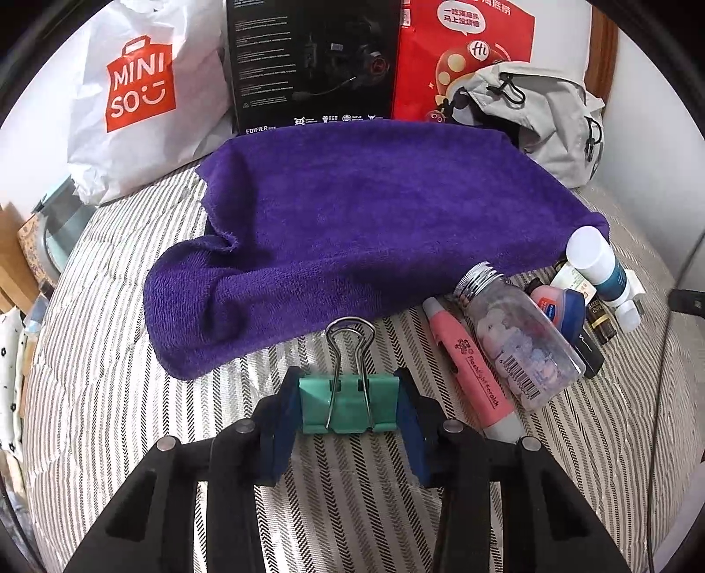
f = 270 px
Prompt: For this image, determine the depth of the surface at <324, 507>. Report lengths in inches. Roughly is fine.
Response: The camera is 4 in from the surface at <324, 507>.

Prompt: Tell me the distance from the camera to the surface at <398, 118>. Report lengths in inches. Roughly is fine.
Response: 12 in.

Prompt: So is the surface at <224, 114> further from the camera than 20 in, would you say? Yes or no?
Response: No.

